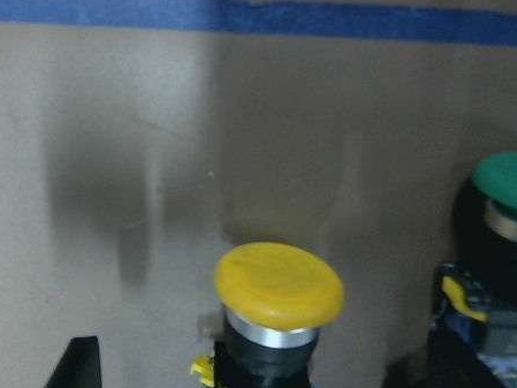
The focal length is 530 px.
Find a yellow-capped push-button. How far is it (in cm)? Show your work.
Position in the image: (279, 287)
Edges: (214, 274), (343, 300)
Span in pixels = √((343 − 214)² + (300 − 274)²) = 132 px
Physical span ≈ 3.8 cm
Depth = focal length × physical span / span in pixels = 530 × 3.8 / 132 = 15.3 cm
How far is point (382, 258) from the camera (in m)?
0.179
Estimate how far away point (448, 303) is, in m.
0.177
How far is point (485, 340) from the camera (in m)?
0.155
